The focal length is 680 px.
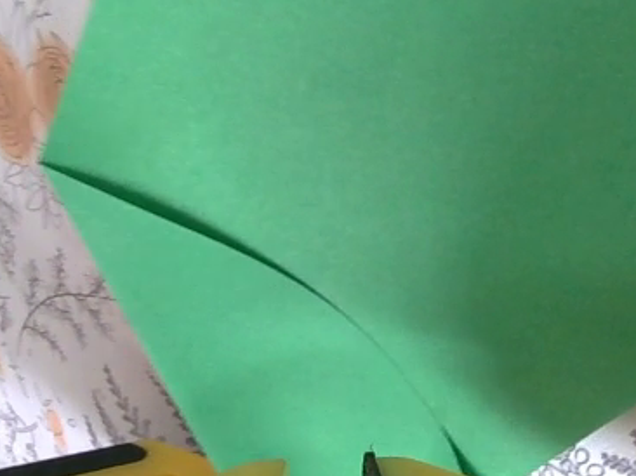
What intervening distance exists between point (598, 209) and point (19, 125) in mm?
189

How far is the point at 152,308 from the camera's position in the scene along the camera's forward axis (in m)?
0.132

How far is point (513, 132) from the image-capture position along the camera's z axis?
86 millimetres

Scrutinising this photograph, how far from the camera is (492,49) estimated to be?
8.5 cm

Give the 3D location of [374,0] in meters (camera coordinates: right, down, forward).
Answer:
(0.008, -0.034, 0.097)

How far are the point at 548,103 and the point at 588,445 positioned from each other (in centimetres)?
5.2

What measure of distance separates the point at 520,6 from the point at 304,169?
45 mm

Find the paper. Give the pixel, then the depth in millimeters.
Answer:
[457, 125], 91 millimeters

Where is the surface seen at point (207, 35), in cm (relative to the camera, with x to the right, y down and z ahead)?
(-1.9, -3.4, 11.4)

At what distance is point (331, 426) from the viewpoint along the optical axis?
12.0 centimetres

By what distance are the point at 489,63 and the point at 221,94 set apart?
5.0cm

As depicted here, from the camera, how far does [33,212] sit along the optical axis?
228 mm

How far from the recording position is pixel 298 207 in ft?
0.384

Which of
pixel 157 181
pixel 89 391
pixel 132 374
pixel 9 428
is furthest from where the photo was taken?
pixel 9 428

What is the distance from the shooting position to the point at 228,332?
0.126 metres

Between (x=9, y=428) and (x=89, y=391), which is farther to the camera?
(x=9, y=428)

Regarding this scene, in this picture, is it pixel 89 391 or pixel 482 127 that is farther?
pixel 89 391

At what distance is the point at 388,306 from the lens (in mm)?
108
